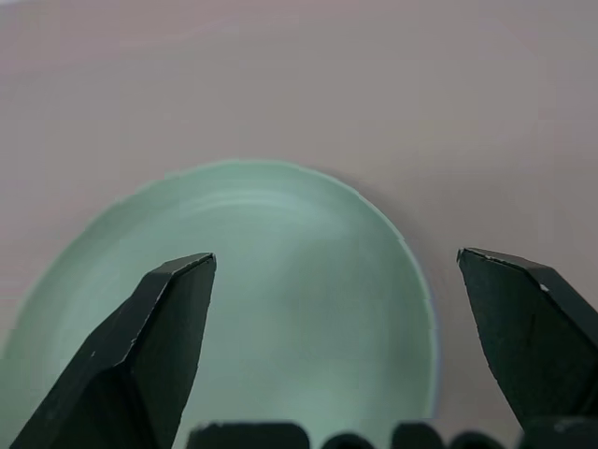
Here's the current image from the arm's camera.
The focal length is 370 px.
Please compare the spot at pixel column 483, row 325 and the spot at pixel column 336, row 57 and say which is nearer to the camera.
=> The spot at pixel column 483, row 325, by the look of it.
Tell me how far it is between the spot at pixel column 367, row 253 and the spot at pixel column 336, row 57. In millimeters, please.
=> roughly 165 mm
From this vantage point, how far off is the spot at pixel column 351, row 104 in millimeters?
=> Approximately 240 mm.
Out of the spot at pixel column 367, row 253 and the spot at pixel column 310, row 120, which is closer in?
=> The spot at pixel column 367, row 253 is the nearer one.
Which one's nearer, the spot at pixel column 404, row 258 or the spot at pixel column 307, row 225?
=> I'd say the spot at pixel column 404, row 258.
